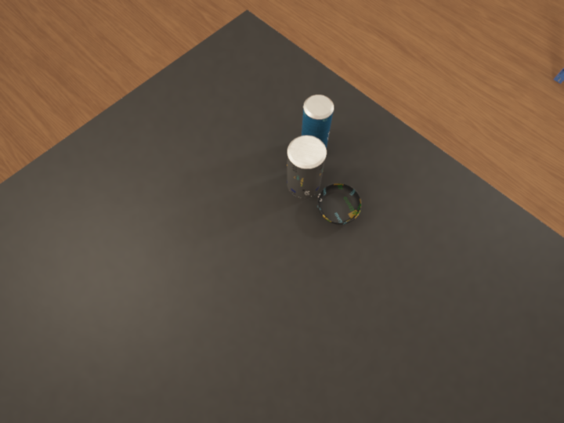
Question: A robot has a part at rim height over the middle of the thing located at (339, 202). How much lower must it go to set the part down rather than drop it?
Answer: 2 centimetres

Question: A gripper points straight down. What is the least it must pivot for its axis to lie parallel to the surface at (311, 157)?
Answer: 90°

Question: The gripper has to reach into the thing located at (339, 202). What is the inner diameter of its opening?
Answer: 8 centimetres

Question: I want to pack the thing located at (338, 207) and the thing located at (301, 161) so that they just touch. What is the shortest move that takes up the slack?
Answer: 1 centimetre

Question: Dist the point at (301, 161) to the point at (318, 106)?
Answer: 11 centimetres

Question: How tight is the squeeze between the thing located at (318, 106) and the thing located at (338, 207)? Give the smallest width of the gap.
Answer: 8 centimetres

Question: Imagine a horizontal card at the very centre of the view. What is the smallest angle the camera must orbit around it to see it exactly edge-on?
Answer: 66°

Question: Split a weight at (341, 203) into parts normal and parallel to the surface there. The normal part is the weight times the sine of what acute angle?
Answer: 90°

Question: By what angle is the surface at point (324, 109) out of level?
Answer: 1°

